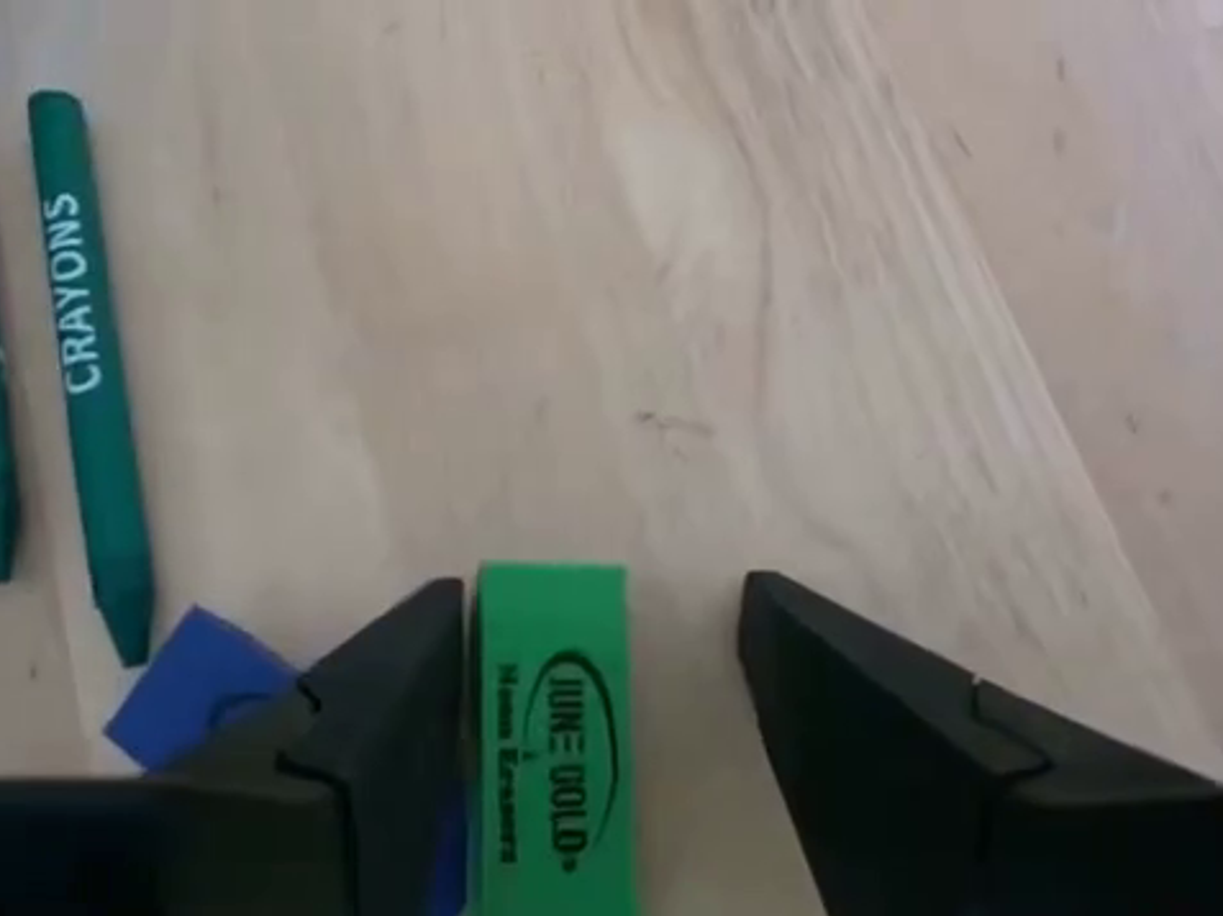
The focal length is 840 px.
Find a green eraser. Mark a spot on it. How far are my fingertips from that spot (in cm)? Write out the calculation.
Where the fingertips would meet: at (605, 608), depth: about 10.9 cm
Green eraser: at (549, 732), depth: about 9.6 cm
Ahead = object depth - fingertip depth = 9.6 - 10.9 = -1.3 cm
Right of the fingertips: about -0.8 cm
Down from the fingertips: about 1.2 cm
Total distance = sqrt(ahead^2 + right^2 + down^2) = sqrt((-1.3)^2 + (-0.8)^2 + 1.2^2) = 1.9 cm
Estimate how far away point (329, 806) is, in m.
0.056
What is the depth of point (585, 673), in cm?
9.7
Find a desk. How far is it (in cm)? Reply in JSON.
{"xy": [855, 306], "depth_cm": 11.2}
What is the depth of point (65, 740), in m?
0.104
